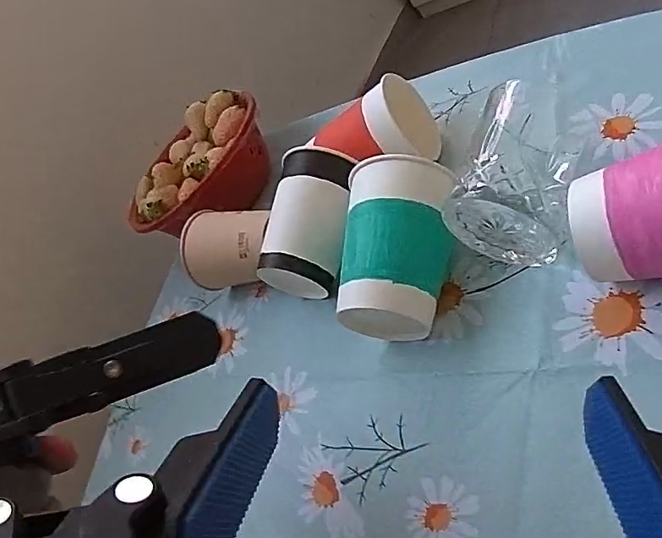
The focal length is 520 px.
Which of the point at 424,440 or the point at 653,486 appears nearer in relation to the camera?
the point at 653,486

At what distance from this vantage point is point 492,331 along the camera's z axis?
0.27 metres

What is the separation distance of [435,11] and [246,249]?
4.851 ft

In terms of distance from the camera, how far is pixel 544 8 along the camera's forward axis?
119.3cm

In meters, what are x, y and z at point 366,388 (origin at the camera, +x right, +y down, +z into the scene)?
(0.020, 0.072, 0.308)

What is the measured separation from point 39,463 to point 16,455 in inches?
0.51

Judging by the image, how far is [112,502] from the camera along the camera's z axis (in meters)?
0.08

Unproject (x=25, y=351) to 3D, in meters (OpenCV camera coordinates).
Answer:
(-0.458, 0.120, 0.667)

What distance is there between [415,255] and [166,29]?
0.85 m

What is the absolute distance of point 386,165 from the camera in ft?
0.97

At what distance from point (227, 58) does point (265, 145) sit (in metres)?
0.54

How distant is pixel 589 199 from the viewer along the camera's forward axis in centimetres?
21.2

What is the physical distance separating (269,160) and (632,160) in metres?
0.42

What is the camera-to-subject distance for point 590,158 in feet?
0.96

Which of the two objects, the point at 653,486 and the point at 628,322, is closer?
the point at 653,486

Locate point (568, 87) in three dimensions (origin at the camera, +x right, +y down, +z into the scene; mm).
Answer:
(173, -136, 340)

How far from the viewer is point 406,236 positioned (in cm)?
28.0

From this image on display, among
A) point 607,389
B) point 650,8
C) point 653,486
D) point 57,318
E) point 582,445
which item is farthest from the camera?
point 650,8

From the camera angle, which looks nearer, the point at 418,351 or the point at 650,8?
the point at 418,351

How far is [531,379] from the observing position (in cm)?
24.1

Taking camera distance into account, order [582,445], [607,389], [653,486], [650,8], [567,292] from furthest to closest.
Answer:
[650,8]
[567,292]
[582,445]
[607,389]
[653,486]

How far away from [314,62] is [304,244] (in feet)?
3.30

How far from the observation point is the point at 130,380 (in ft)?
0.51
